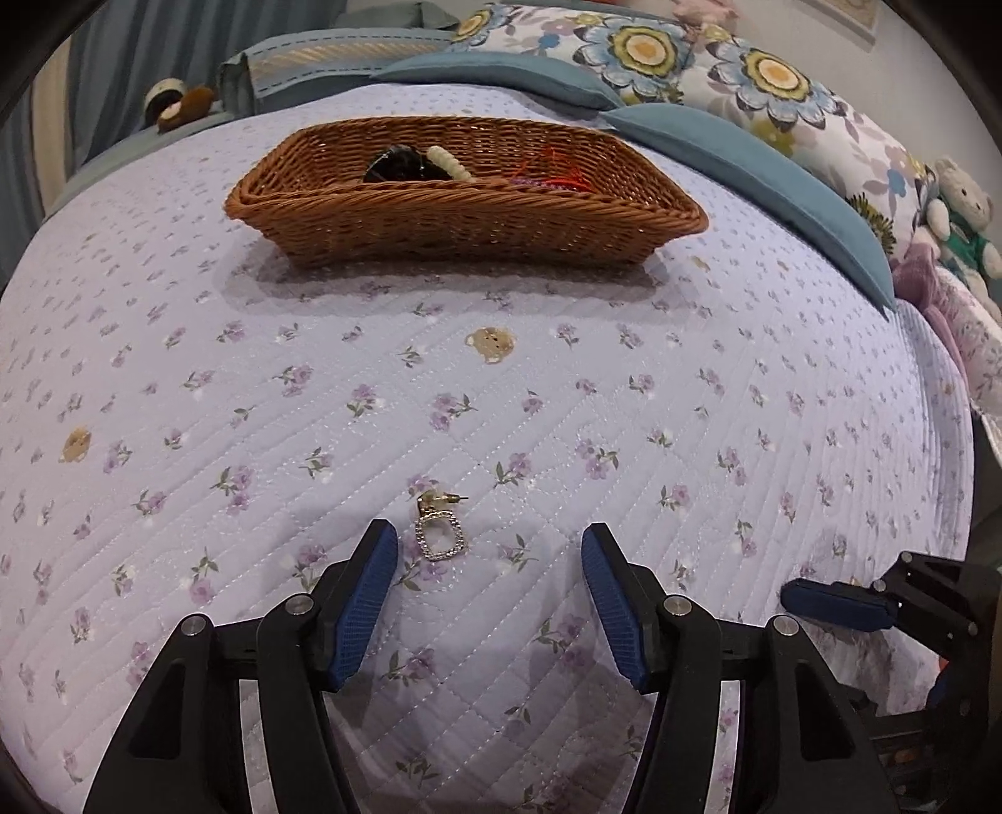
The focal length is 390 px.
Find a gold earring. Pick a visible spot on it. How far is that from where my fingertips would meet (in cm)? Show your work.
Where the fingertips would meet: at (492, 528), depth: about 13.1 cm
Gold earring: at (429, 504), depth: about 12.6 cm
Forward = object depth - fingertip depth = 12.6 - 13.1 = -0.5 cm
Right of the fingertips: about -2.1 cm
Down from the fingertips: about -0.9 cm
Straight-line distance = sqrt(forward^2 + right^2 + down^2) = sqrt((-0.5)^2 + (-2.1)^2 + (-0.9)^2) = 2.3 cm
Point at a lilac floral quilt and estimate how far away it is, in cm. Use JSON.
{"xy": [210, 416], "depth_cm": 12.7}
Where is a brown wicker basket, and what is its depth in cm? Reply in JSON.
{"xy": [304, 196], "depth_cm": 14.7}
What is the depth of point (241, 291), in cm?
17.6
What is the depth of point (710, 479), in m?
0.15
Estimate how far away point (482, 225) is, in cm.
19.0
